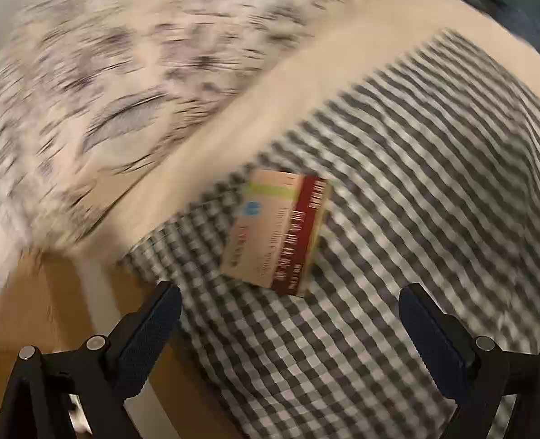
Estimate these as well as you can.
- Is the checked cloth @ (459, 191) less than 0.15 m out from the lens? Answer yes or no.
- No
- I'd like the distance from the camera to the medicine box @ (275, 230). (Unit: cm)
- 24 cm
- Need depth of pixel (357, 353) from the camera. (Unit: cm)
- 21 cm
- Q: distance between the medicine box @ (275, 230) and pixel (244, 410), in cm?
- 17 cm
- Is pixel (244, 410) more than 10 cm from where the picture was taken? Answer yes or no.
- Yes
